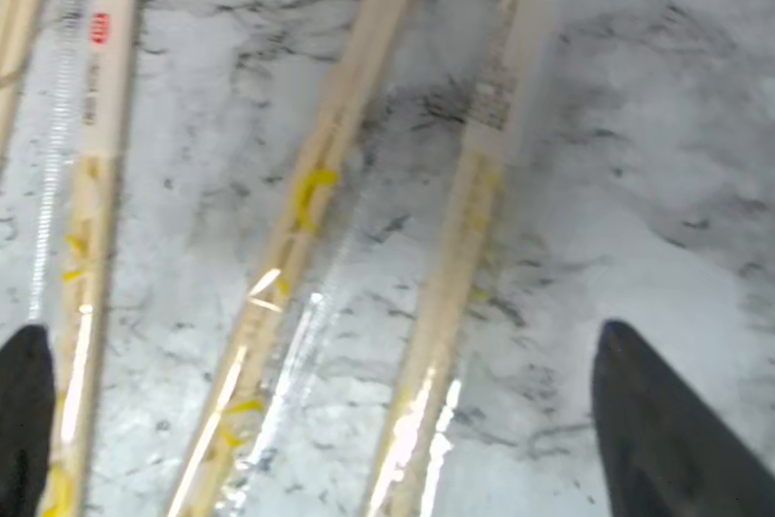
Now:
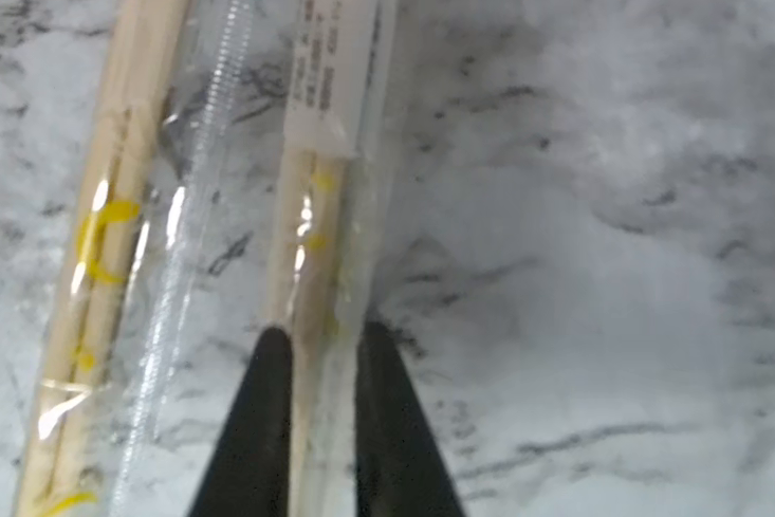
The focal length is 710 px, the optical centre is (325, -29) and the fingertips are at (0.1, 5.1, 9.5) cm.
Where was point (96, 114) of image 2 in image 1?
[316, 113]
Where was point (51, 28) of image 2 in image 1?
[295, 51]
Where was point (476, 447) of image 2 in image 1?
[555, 408]
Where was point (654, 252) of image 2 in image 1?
[694, 263]
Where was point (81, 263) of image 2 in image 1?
[291, 214]
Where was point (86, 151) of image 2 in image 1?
[304, 139]
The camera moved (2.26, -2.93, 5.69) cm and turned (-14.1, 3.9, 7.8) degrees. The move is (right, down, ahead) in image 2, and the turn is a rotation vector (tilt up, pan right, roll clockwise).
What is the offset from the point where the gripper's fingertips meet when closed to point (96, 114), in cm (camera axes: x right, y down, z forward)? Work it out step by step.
Same point in image 1: (316, 113)
Lens distortion: small
With the camera's turn undone = (316, 113) rotated by (14.1, -3.9, -7.8) degrees = (275, -60)
Shift in x = 275 - 96 = 179 px
Pixels from centre = 275 - 325 = -50 px
Depth = (focal length * move right - pixels from centre * move ahead) / shift = (710 * 2.26 - (-50) * 5.69) / 179 = (1604.6 - (-284.5)) / 179 = 1889.1 / 179 = 10.6 cm
Right of the camera = (x - centre x) * depth / focal length = (96 - 325) * 10.6 / 710 = -3.4 cm
Down from the camera = (y - centre y) * depth / focal length = (114 - (-29)) * 10.6 / 710 = 2.1 cm
Offset = (right, down, depth) - fingertips = (-3.4, 2.1, 10.6) - (0.1, 5.1, 9.5) = (-3.5, -3.0, 1.1) cm
If I closed now, would that point be between the fingertips? no
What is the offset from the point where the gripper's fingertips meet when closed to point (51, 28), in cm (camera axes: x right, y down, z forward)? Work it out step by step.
Same point in image 1: (295, 51)
Lens distortion: small
With the camera's turn undone = (295, 51) rotated by (14.1, -3.9, -7.8) degrees = (245, -117)
Shift in x = 245 - 51 = 194 px
Pixels from centre = 245 - 325 = -80 px
Depth = (focal length * move right - pixels from centre * move ahead) / shift = (710 * 2.26 - (-80) * 5.69) / 194 = (1604.6 - (-455.2)) / 194 = 2059.8 / 194 = 10.6 cm
Right of the camera = (x - centre x) * depth / focal length = (51 - 325) * 10.6 / 710 = -4.1 cm
Down from the camera = (y - centre y) * depth / focal length = (28 - (-29)) * 10.6 / 710 = 0.9 cm
Offset = (right, down, depth) - fingertips = (-4.1, 0.9, 10.6) - (0.1, 5.1, 9.5) = (-4.2, -4.2, 1.1) cm
If I closed now, would that point be between the fingertips? no
